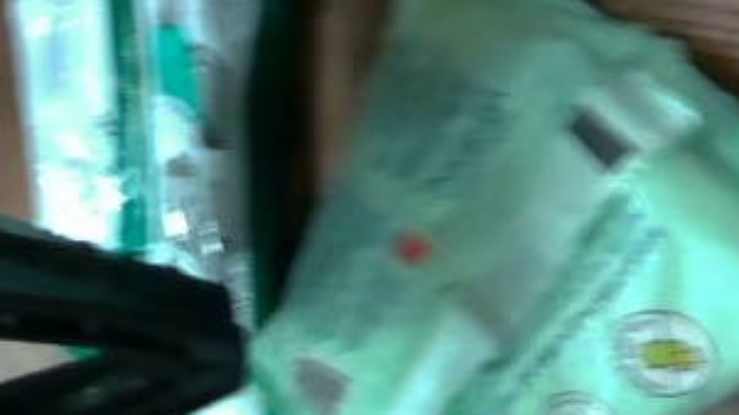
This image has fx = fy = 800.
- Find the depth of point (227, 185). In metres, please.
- 0.189 metres
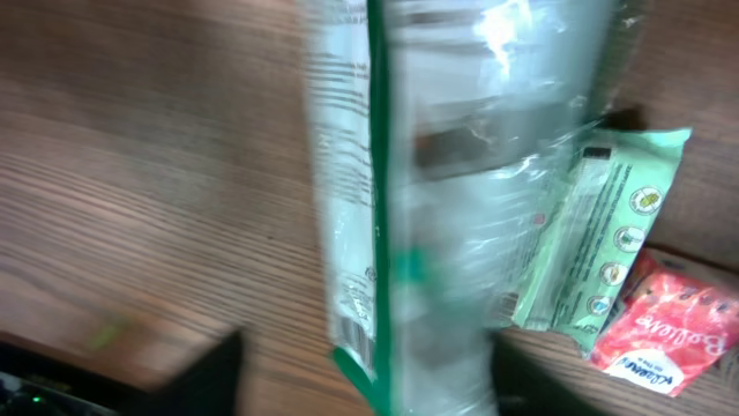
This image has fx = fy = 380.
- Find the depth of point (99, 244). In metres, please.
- 0.286 metres
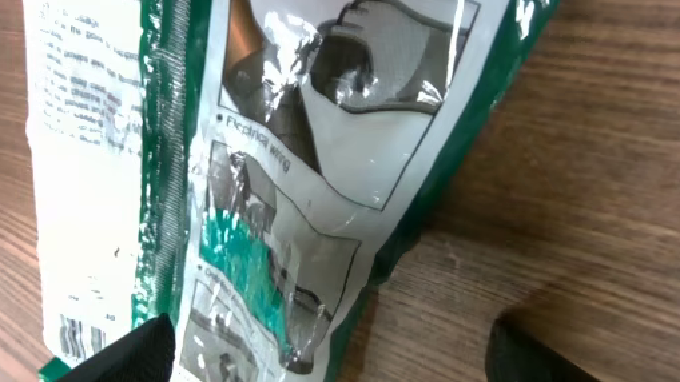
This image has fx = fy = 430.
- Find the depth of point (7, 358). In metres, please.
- 0.285 metres
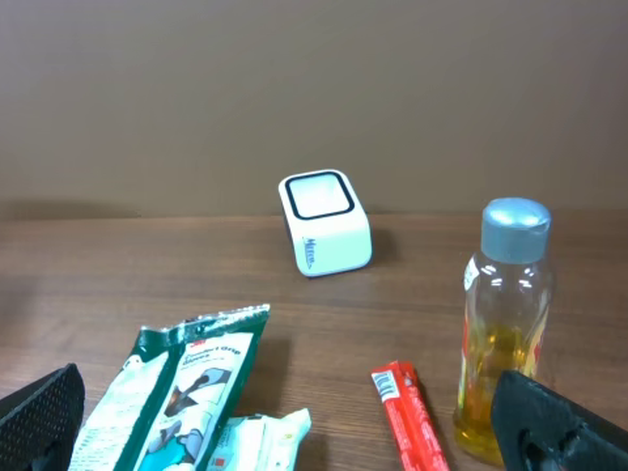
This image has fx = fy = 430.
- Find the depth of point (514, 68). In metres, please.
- 0.517 metres
